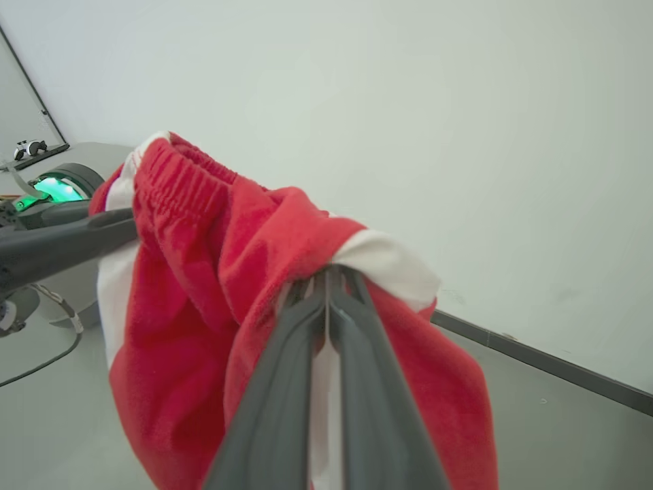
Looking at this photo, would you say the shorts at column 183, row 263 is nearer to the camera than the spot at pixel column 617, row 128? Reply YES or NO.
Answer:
YES
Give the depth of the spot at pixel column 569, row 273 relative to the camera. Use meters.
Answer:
approximately 0.458 m
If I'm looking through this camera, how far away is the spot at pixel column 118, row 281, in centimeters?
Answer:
approximately 12.2 cm
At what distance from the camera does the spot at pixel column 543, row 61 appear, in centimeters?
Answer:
approximately 35.8 cm
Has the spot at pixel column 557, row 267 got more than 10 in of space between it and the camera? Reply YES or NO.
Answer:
YES
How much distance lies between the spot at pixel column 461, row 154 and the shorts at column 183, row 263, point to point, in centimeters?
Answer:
approximately 46.1 cm
